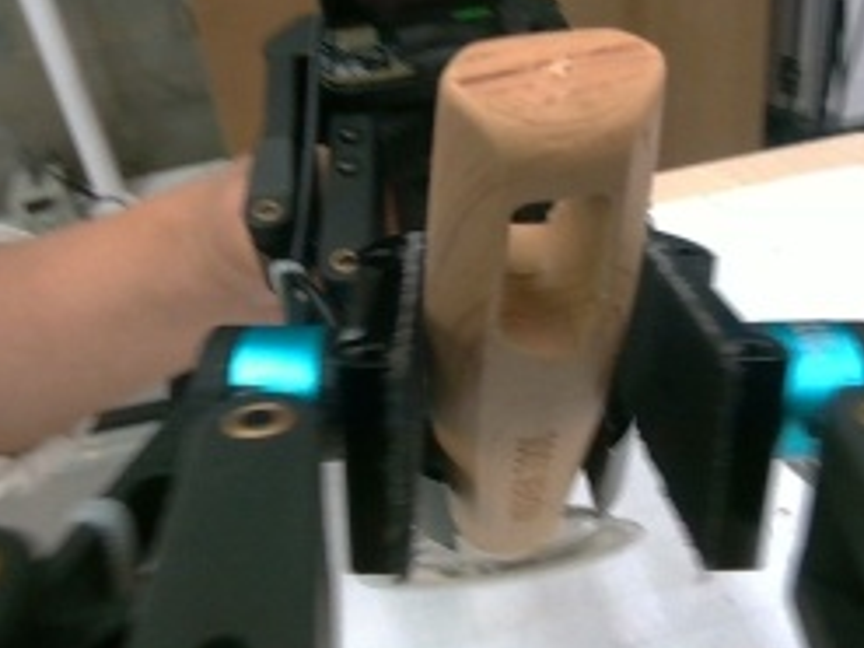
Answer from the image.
the wooden handle width estimate: 23 millimetres
measured depth of the wooden handle: 71 millimetres
